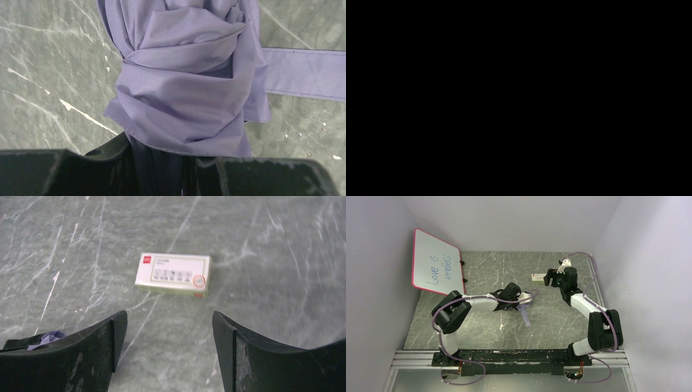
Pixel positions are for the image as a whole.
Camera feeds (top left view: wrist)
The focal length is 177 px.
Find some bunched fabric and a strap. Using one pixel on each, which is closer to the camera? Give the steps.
Bunched fabric: pixel (188, 82), depth ≈ 7.8 cm
Strap: pixel (306, 73), depth ≈ 11.1 cm
Comparison: 7.8 < 11.1
Closer: bunched fabric
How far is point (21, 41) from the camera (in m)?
0.23
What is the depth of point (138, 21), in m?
0.08
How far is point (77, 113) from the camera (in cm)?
22.0
